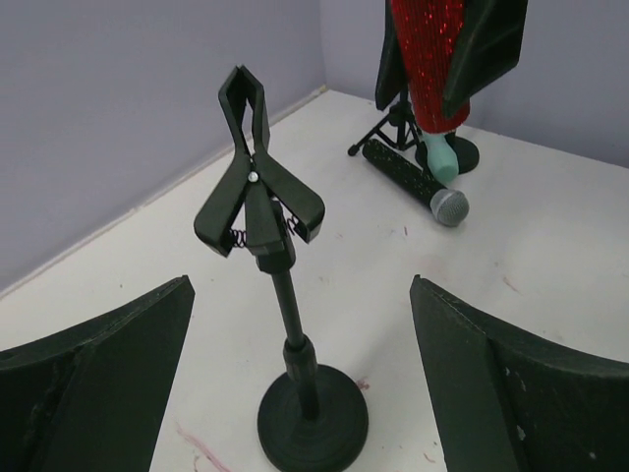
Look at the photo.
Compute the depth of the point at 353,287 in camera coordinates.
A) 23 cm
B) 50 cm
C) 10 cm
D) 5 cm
B
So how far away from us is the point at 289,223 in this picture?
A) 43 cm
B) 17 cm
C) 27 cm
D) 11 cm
B
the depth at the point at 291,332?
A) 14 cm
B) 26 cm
B
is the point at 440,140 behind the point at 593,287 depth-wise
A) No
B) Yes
B
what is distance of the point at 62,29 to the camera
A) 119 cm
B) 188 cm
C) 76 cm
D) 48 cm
D
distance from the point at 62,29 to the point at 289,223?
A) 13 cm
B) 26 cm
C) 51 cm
C
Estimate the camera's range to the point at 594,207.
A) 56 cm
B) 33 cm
A
